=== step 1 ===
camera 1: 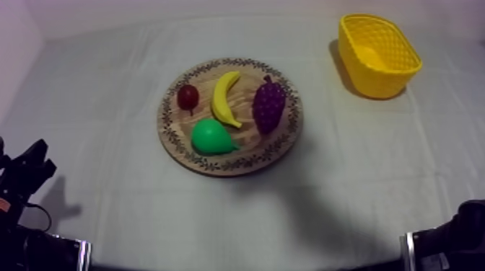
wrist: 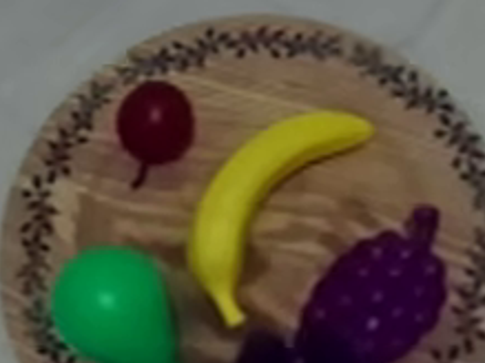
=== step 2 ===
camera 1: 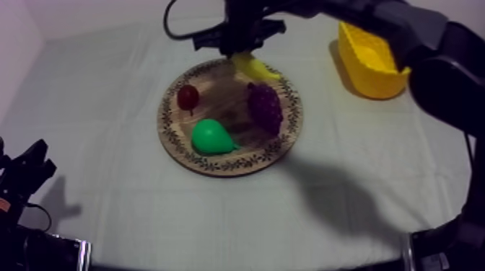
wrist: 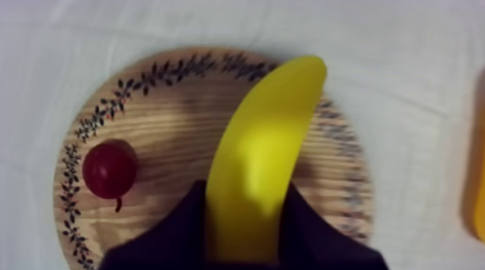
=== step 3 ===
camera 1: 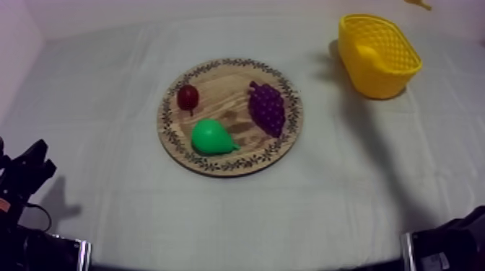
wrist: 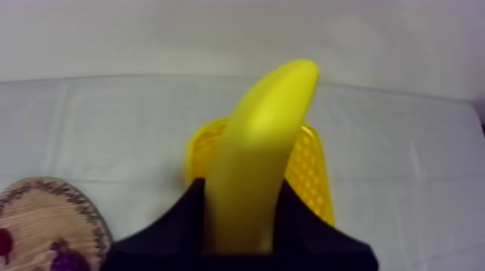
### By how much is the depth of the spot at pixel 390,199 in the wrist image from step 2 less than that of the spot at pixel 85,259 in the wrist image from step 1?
7.9 inches

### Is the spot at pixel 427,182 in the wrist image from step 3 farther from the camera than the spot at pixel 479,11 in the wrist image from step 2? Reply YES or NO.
YES

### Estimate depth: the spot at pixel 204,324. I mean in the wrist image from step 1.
19.4 inches

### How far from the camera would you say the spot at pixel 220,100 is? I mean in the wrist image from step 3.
19.4 inches

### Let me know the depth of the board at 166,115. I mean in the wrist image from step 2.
10.0 inches

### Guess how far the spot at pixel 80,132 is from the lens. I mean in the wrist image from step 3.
17.1 inches

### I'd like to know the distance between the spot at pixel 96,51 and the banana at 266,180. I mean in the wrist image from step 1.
6.4 inches

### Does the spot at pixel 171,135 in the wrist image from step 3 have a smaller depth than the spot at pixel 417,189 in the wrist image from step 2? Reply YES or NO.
NO

